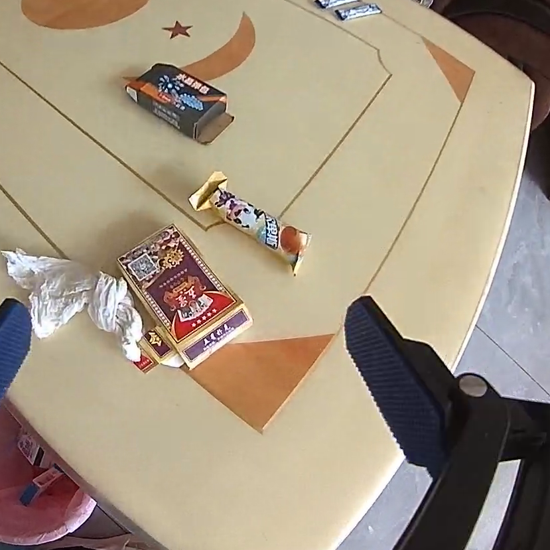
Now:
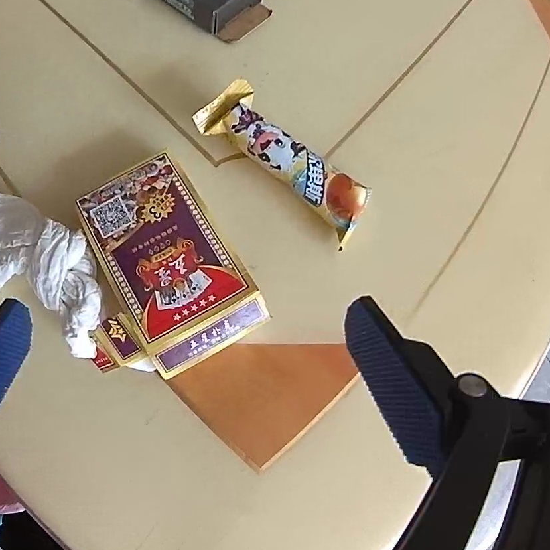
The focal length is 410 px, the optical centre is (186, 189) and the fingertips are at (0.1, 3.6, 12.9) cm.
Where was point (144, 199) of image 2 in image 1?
[163, 254]
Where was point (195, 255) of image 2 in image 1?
[200, 285]
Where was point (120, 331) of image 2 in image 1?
[157, 339]
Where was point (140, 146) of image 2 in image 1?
[152, 221]
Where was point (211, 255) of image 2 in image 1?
[211, 285]
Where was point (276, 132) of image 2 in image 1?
[244, 204]
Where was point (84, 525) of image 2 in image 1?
[138, 489]
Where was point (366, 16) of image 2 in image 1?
[303, 110]
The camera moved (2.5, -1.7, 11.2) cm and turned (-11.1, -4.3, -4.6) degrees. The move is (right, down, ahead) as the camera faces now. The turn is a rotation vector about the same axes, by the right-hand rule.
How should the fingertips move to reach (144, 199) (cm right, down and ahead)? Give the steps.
In image 1: (163, 254)
Lens distortion: small
Corrected for the turn = (163, 254) rotated by (11.1, 4.3, 4.6) degrees = (192, 173)
Parallax in x = 192 - 144 = 48 px
Pixels from centre = 192 - 186 = 6 px
Depth = (focal length * move right - pixels from centre * move ahead) / parallax = (410 * 2.5 - 6 * 11.2) / 48 = (1025 - 67.2) / 48 = 957.8 / 48 = 20.0 cm
Right of the camera = (x - centre x) * depth / focal length = (144 - 186) * 20.0 / 410 = -2.0 cm
Down from the camera = (y - centre y) * depth / focal length = (199 - 189) * 20.0 / 410 = 0.5 cm
Offset = (right, down, depth) - fingertips = (-2.0, 0.5, 20.0) - (0.1, 3.6, 12.9) = (-2.1, -3.1, 7.1) cm
Between the fingers? no
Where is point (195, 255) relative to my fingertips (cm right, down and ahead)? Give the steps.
In image 1: (200, 285)
Lens distortion: small
Corrected for the turn = (200, 285) rotated by (11.1, 4.3, 4.6) degrees = (226, 206)
Parallax in y = 206 - 255 = -49 px
Pixels from centre = 206 - 189 = 17 px
Depth = (focal length * move down - pixels from centre * move ahead) / parallax = (410 * (-1.7) - 17 * 11.2) / (-49) = (-697 - 190.4) / (-49) = -887.4 / (-49) = 18.1 cm
Right of the camera = (x - centre x) * depth / focal length = (195 - 186) * 18.1 / 410 = 0.4 cm
Down from the camera = (y - centre y) * depth / focal length = (255 - 189) * 18.1 / 410 = 2.9 cm
Offset = (right, down, depth) - fingertips = (0.4, 2.9, 18.1) - (0.1, 3.6, 12.9) = (0.3, -0.7, 5.2) cm
Between the fingers? no
